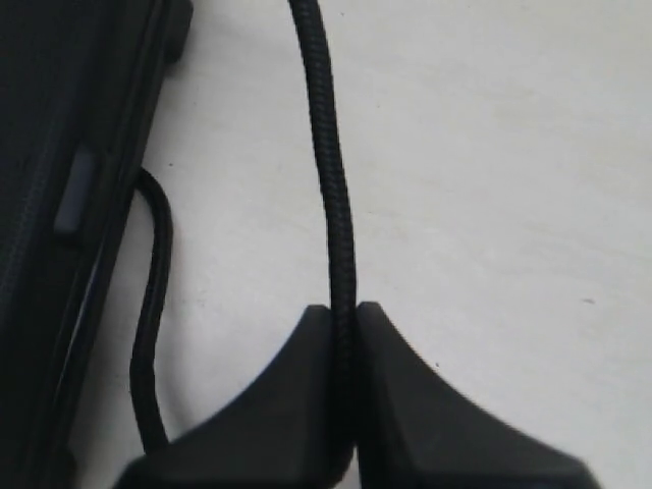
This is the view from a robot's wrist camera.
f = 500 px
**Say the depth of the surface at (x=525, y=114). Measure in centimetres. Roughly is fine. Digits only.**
22

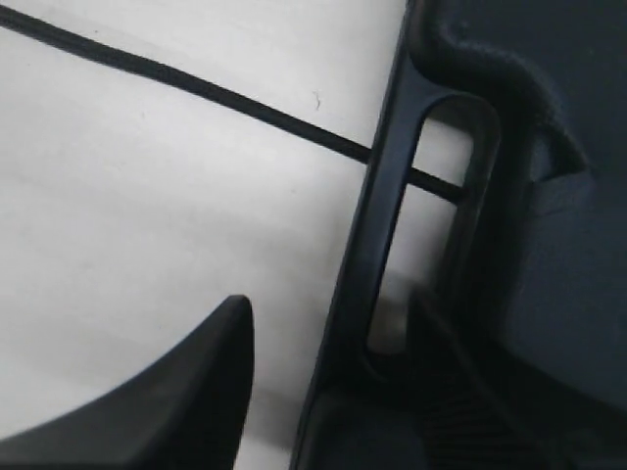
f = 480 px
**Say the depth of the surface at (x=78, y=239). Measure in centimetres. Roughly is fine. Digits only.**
20

